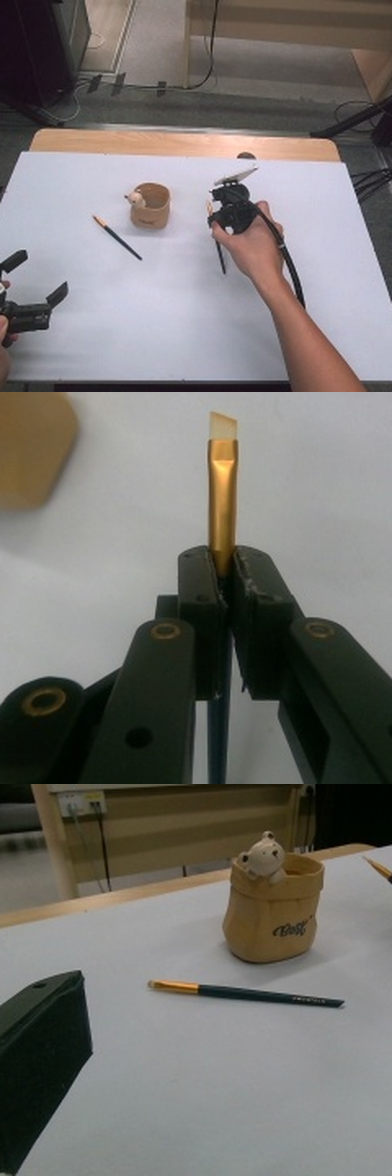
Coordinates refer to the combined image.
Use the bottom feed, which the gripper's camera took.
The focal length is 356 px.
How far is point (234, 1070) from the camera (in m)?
0.215
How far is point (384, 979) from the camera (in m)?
0.296
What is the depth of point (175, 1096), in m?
0.199
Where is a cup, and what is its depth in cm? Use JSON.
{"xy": [275, 907], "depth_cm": 28.2}
